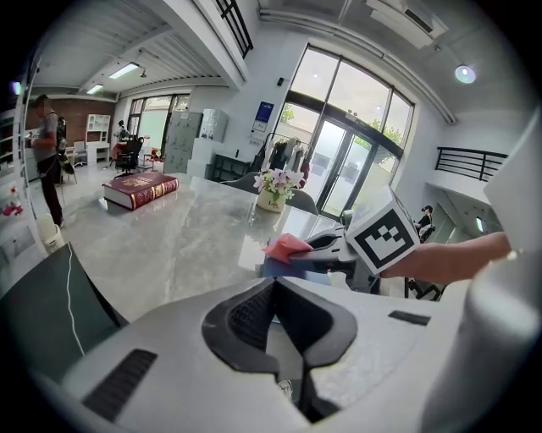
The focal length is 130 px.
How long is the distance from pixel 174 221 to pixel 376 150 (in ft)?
14.194

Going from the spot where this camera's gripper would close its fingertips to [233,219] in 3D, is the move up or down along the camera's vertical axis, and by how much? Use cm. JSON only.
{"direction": "up", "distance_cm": 4.1}

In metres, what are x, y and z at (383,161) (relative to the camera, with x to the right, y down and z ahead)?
(3.162, -1.528, 2.802)

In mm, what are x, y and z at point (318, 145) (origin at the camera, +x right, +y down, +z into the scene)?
(1177, -1753, 2877)

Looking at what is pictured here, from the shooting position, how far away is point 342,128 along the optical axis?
2.639m

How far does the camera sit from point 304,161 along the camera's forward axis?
2819 mm

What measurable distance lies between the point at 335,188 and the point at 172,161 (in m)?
4.244

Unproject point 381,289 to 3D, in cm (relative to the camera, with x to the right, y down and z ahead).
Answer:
(17.1, 11.6, 14.6)

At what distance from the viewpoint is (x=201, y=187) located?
21.38 inches

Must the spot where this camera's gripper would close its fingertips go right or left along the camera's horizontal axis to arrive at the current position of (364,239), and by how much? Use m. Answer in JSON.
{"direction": "right", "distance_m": 0.092}

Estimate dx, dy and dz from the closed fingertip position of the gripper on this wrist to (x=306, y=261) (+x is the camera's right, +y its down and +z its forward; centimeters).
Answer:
(4.8, 2.1, 8.4)

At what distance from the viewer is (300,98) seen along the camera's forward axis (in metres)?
2.440

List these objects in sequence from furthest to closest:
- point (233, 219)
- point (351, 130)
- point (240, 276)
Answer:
point (351, 130) > point (233, 219) > point (240, 276)

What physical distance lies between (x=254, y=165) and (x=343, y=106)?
2756 mm

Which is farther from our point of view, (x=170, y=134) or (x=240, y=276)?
(x=170, y=134)

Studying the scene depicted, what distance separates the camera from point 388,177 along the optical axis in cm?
292.0

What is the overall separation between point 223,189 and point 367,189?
3923 mm

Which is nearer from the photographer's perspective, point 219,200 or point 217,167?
point 219,200

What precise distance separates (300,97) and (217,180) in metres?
2.911

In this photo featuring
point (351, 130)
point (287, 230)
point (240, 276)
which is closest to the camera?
point (240, 276)

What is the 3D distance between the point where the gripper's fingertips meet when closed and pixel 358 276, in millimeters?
108

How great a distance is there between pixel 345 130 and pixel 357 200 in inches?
76.34

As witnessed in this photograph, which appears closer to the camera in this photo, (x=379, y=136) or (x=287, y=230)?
(x=287, y=230)

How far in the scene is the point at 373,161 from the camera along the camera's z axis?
2.843m

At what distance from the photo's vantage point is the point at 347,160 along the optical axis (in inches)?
115.22

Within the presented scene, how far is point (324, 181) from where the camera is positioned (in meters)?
3.166

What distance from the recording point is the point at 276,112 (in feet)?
8.059
